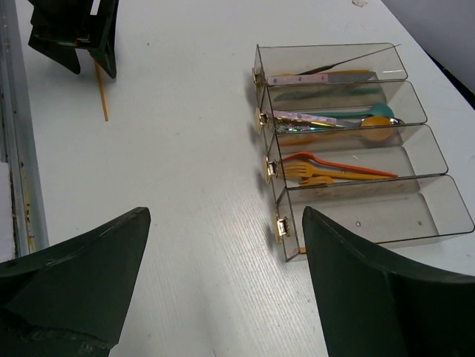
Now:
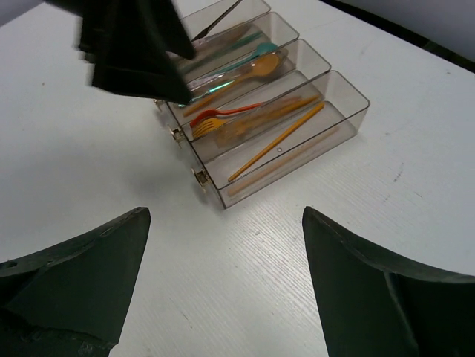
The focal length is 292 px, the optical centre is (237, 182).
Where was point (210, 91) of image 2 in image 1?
[312, 130]
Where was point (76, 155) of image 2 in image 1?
[158, 136]
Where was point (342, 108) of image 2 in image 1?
[435, 212]
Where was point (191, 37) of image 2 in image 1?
[314, 66]
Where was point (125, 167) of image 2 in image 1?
[203, 172]
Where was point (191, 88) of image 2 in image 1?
[295, 120]
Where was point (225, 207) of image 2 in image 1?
[287, 259]
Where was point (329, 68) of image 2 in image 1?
[445, 171]
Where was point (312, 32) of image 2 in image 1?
[430, 111]
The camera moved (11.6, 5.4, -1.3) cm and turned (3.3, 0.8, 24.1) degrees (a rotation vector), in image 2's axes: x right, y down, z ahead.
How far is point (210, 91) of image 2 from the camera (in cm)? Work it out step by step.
In image 1: (312, 130)
Lens distortion: small
Corrected for the turn = (312, 130) rotated by (-3.3, -0.8, -24.1) degrees = (283, 122)
Shift in x = 283 − 210 = 73 px
Pixels from centre = 283 − 237 = 46 px
Depth = (focal length × move right − pixels from centre × move ahead) ÷ shift = (292 × 11.6 − 46 × (-1.3)) ÷ 73 = (3387.2 − (-59.8)) ÷ 73 = 3447 ÷ 73 = 47.2 cm
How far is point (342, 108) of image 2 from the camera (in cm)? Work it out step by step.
In image 1: (435, 212)
Lens distortion: small
Corrected for the turn = (435, 212) rotated by (-3.3, -0.8, -24.1) degrees = (428, 146)
Shift in x = 428 − 342 = 86 px
Pixels from centre = 428 − 237 = 191 px
Depth = (focal length × move right − pixels from centre × move ahead) ÷ shift = (292 × 11.6 − 191 × (-1.3)) ÷ 86 = (3387.2 − (-248.3)) ÷ 86 = 3635.5 ÷ 86 = 42.3 cm
